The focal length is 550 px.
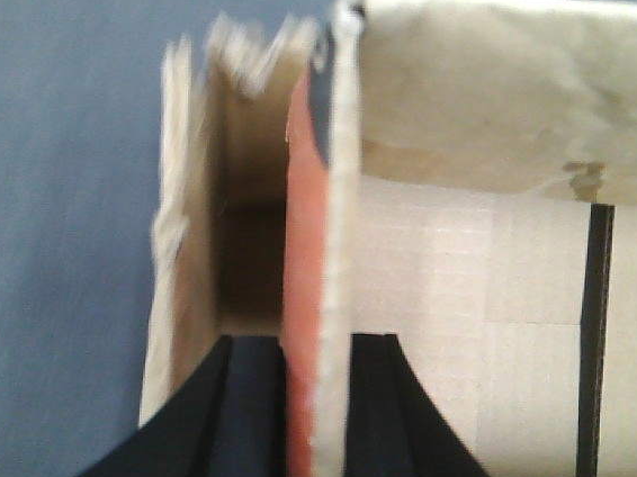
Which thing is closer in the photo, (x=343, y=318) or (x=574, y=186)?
(x=343, y=318)

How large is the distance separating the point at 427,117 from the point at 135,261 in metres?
0.279

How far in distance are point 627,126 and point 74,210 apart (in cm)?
34.7

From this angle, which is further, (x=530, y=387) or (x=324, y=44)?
(x=530, y=387)

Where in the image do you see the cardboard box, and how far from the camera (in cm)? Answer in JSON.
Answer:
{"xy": [458, 104], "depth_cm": 14.4}

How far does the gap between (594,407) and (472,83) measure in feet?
0.771

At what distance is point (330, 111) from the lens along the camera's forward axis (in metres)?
0.093

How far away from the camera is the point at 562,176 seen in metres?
0.225

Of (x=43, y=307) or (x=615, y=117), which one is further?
(x=43, y=307)

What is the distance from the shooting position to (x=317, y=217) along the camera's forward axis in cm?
9.7

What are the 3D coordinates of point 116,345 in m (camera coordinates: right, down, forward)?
(-0.133, 0.070, 0.367)

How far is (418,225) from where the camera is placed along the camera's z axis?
28.0cm

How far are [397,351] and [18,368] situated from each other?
0.336m

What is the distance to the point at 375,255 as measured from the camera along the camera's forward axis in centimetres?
28.1

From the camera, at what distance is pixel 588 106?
14.0 centimetres

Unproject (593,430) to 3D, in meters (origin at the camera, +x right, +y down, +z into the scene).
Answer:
(0.140, 0.098, 0.299)

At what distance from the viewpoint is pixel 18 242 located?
14.82 inches

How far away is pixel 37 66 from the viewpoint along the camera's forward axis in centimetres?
41.2
